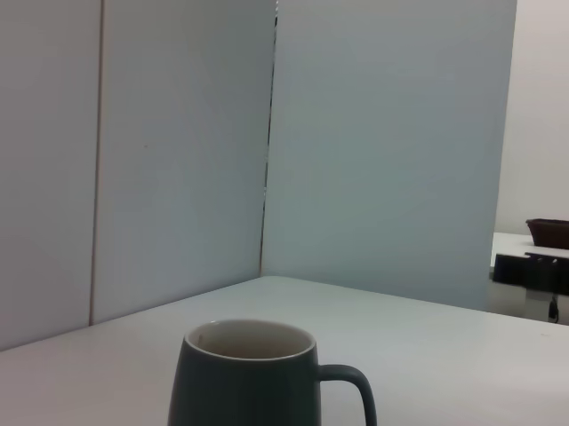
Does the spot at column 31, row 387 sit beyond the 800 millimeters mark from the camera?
No
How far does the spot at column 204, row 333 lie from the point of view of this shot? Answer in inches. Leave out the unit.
13.6
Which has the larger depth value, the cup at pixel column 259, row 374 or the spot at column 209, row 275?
spot at column 209, row 275
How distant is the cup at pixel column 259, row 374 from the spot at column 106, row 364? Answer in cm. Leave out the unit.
27.1
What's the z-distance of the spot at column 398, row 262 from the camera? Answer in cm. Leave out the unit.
90.3
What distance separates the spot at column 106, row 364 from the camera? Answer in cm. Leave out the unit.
50.8
